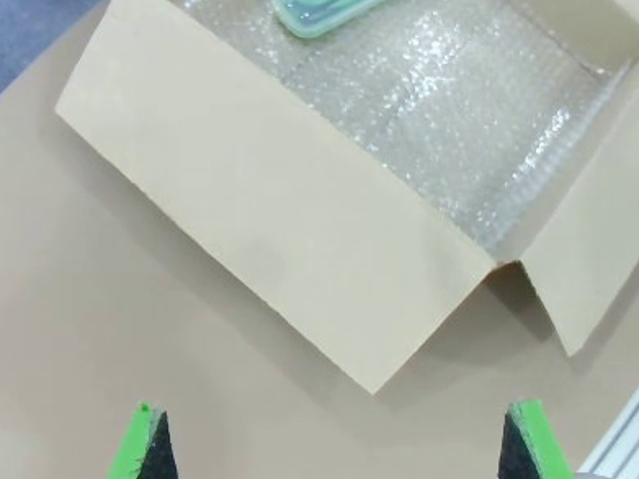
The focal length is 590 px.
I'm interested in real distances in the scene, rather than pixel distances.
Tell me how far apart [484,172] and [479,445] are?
22.2 centimetres

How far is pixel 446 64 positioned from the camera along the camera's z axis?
498mm

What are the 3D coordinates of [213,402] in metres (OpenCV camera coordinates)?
(-0.081, 0.125, 0.437)

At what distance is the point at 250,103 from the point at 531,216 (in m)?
0.21

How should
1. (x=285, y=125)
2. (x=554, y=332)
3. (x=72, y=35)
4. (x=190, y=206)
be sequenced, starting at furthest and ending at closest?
(x=72, y=35), (x=554, y=332), (x=190, y=206), (x=285, y=125)

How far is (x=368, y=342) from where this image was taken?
40.3 centimetres

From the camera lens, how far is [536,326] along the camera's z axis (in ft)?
1.52

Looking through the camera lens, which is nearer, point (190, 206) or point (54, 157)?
point (190, 206)

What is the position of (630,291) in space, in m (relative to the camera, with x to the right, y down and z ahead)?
(0.274, 0.045, 0.474)

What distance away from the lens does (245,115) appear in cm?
39.6

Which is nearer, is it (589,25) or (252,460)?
(252,460)

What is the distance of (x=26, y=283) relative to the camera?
0.45 m

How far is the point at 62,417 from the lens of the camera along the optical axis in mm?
426

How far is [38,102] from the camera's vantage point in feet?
1.59

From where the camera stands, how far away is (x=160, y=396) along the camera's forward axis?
43.5cm

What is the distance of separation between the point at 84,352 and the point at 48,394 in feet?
0.15

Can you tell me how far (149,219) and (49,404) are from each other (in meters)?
0.17

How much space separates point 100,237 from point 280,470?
233mm

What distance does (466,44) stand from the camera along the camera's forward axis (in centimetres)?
50.4

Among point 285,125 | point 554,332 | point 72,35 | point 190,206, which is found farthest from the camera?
point 72,35

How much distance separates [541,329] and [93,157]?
15.78 inches

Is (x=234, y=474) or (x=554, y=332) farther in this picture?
(x=554, y=332)

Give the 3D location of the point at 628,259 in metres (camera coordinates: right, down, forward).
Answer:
(0.247, 0.014, 0.431)
